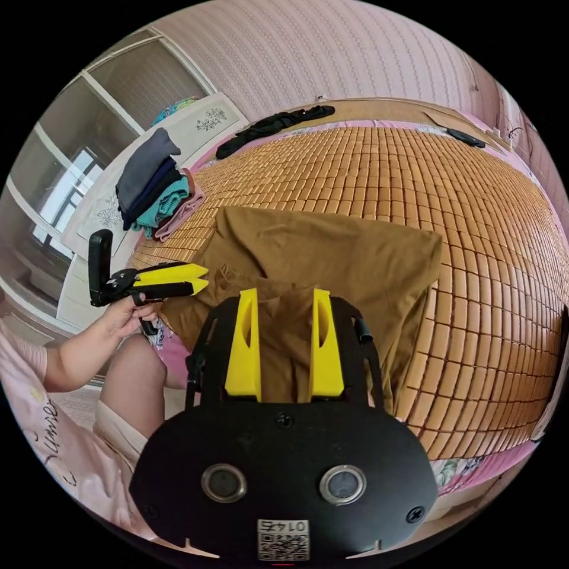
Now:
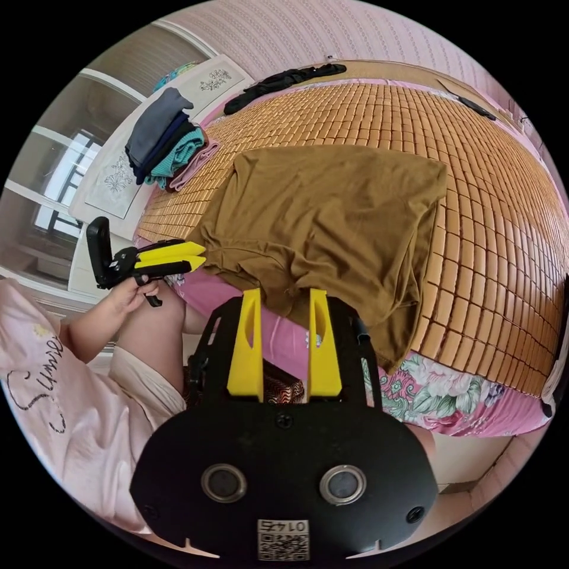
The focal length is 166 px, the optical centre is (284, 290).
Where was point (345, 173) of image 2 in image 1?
[324, 255]
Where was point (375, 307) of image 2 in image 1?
hidden
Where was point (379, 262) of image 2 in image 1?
hidden
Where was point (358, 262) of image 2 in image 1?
hidden
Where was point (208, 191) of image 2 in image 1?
[188, 252]
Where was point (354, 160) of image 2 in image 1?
[335, 237]
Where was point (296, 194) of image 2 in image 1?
[270, 277]
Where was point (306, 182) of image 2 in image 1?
[281, 263]
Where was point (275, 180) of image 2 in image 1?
[250, 255]
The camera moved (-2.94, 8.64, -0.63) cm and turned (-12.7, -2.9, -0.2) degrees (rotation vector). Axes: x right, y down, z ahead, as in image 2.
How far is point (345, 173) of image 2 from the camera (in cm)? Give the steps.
In image 1: (324, 255)
Lens distortion: too large to triangulate
Depth by eye ≈ 21.8 cm
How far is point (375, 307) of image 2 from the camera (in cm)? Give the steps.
In image 1: hidden, so can't triangulate
Depth by eye ≈ 17.6 cm
